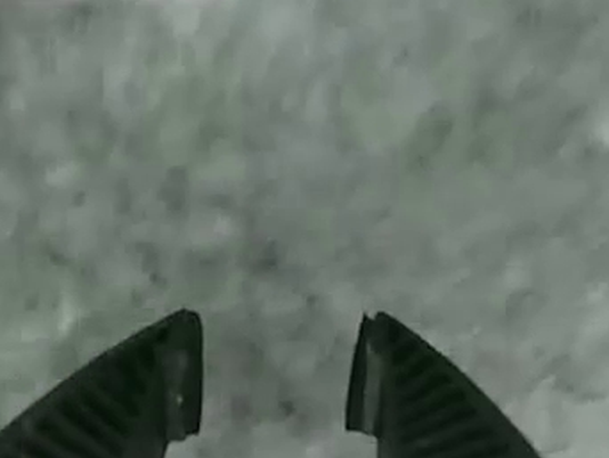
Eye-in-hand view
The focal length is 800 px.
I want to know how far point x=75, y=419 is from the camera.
101 mm
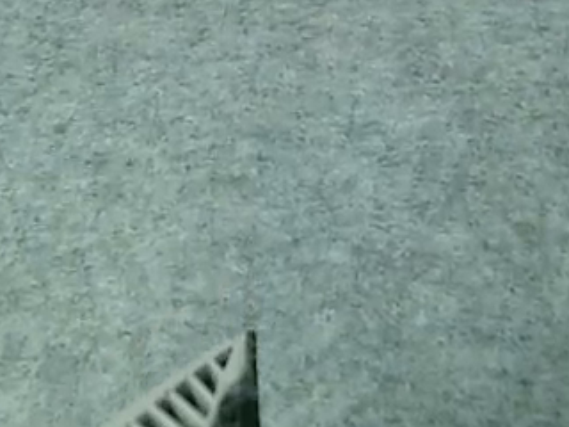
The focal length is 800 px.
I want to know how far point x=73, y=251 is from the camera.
251 mm
